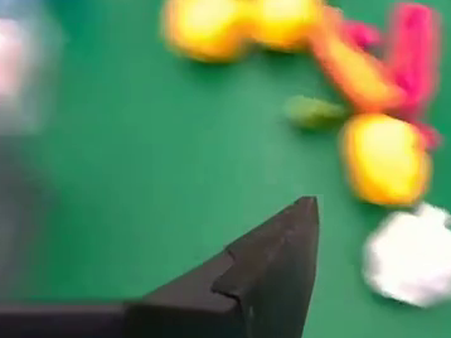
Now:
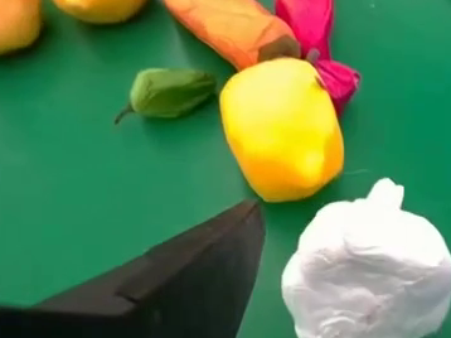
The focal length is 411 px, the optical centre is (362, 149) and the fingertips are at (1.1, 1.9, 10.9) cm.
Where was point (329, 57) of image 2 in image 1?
[423, 118]
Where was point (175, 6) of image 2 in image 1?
[325, 57]
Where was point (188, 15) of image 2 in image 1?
[332, 65]
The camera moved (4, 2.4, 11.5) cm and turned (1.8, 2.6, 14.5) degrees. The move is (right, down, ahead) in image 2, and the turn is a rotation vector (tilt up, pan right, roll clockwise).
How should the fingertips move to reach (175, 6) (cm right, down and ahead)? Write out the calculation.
Match in image 1: (325, 57)
Lens distortion: small
Corrected for the turn = (325, 57) rotated by (-1.8, -2.6, -14.5) degrees = (286, 84)
Disparity in x = 286 - 175 = 111 px
Pixels from centre = 286 - 362 = -76 px
Depth = (focal length × move right - pixels from centre × move ahead) / disparity = (411 × 4 - (-76) × 11.5) / 111 = (1644 - (-874)) / 111 = 2518 / 111 = 22.7 cm
Right of the camera = (x - centre x) × depth / focal length = (175 - 362) × 22.7 / 411 = -10.3 cm
Down from the camera = (y - centre y) × depth / focal length = (6 - 149) × 22.7 / 411 = -7.9 cm
Offset = (right, down, depth) - fingertips = (-10.3, -7.9, 22.7) - (1.1, 1.9, 10.9) = (-11.4, -9.8, 11.8) cm
Would the fingertips close on that exact spot? no
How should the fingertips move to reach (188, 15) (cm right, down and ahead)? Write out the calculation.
Match in image 1: (332, 65)
Lens distortion: small
Corrected for the turn = (332, 65) rotated by (-1.8, -2.6, -14.5) degrees = (295, 90)
Disparity in x = 295 - 188 = 107 px
Pixels from centre = 295 - 362 = -67 px
Depth = (focal length × move right - pixels from centre × move ahead) / disparity = (411 × 4 - (-67) × 11.5) / 107 = (1644 - (-770.5)) / 107 = 2414.5 / 107 = 22.6 cm
Right of the camera = (x - centre x) × depth / focal length = (188 - 362) × 22.6 / 411 = -9.6 cm
Down from the camera = (y - centre y) × depth / focal length = (15 - 149) × 22.6 / 411 = -7.4 cm
Offset = (right, down, depth) - fingertips = (-9.6, -7.4, 22.6) - (1.1, 1.9, 10.9) = (-10.7, -9.3, 11.7) cm
Would the fingertips close on that exact spot? no
